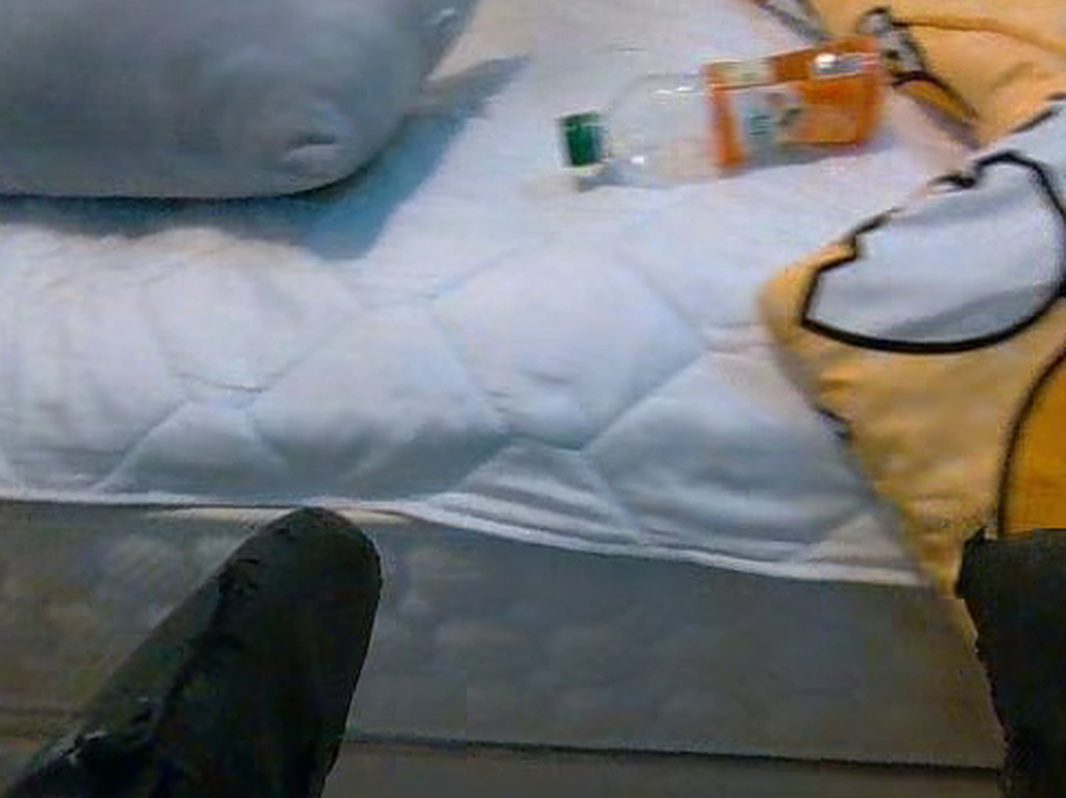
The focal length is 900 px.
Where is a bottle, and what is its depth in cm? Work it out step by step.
Location: (675, 127)
Edges: (565, 147), (881, 89)
Apparent size = sqrt((881 - 565)^2 + (147 - 89)^2) = 321 px
Physical size: about 16.7 cm
Depth = focal length * physical size / apparent size = 900 * 16.7 / 321 = 46.8 cm
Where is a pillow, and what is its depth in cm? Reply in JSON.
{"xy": [56, 78], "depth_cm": 48.8}
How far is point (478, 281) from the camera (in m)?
0.47
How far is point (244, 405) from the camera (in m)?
0.46
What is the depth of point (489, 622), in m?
0.49
